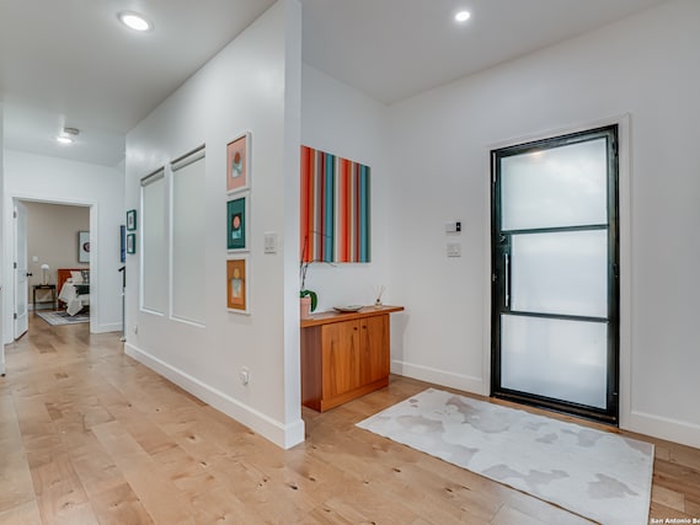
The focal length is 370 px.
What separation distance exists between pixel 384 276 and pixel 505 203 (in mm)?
1399

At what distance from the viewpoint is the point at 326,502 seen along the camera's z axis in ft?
5.73

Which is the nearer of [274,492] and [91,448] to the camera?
[274,492]

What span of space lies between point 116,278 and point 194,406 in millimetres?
4367

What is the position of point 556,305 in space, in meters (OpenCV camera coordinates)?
(1.59, 0.33, 2.79)

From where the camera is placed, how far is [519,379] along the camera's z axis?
298 cm

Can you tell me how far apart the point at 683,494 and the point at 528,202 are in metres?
2.02

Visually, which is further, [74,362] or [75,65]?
[74,362]

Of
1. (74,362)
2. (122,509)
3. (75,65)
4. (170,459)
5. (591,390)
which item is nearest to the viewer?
(122,509)

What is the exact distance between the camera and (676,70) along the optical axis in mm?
2273

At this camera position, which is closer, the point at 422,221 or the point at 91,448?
the point at 91,448

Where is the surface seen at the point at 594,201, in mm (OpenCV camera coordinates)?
(1767, -443, 2612)

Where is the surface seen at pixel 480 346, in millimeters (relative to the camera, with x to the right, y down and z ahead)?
(1129, 723, 3164)

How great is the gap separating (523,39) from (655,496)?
297 cm

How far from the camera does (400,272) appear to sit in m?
3.81

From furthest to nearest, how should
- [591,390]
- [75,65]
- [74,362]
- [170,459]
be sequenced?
[74,362] → [75,65] → [591,390] → [170,459]

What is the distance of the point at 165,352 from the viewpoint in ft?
12.3

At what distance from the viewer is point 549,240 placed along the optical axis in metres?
2.83

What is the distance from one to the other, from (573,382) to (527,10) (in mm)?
2633

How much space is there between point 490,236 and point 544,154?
75 cm

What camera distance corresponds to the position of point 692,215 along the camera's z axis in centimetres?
220

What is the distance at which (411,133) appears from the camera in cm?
372

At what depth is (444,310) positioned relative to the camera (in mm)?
3429
